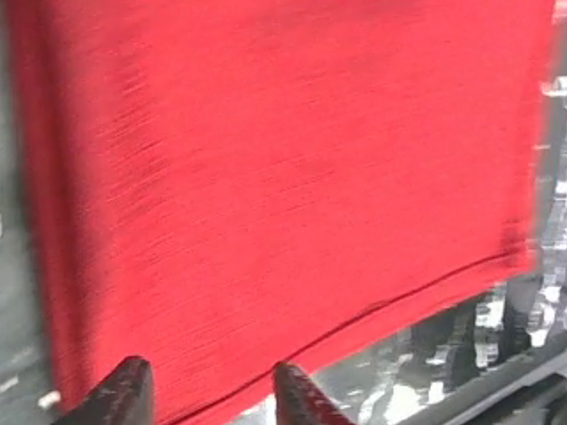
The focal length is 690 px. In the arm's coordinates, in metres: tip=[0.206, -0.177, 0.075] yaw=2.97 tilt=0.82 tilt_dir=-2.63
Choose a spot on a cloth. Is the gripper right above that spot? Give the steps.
Cloth: at (280, 61)
Spot straight below the gripper: (74, 288)
Offset right in the picture ≈ 0.073 m
Offset up in the picture ≈ 0.059 m
Picture right, in the arm's axes = (cos(yaw), sin(yaw)) = (cos(2.97), sin(2.97)) = (-0.985, 0.171)
Picture up, in the arm's axes = (-sin(yaw), cos(yaw)) = (-0.171, -0.985)
Move = offset right × picture right + offset up × picture up = 0.073 × (-0.985, 0.171) + 0.059 × (-0.171, -0.985) = (-0.082, -0.046) m
Target = tip + move = (0.206, -0.177) + (-0.082, -0.046) = (0.124, -0.223) m
Length of the move = √((-0.082)² + (-0.046)²) = 0.094 m
Lined up (within 0.02 m)? 0.094 ≥ 0.02, so no
